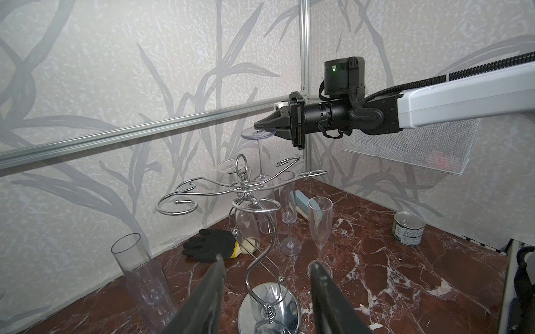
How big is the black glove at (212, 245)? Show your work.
Actual span: about 18.0 cm
Endpoints: (183, 244), (235, 247)
Apparent span = sqrt((235 - 183)^2 + (247 - 244)^2) = 52 px
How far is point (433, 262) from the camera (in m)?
0.499
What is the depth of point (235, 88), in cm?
71.2
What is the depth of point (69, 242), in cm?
51.5
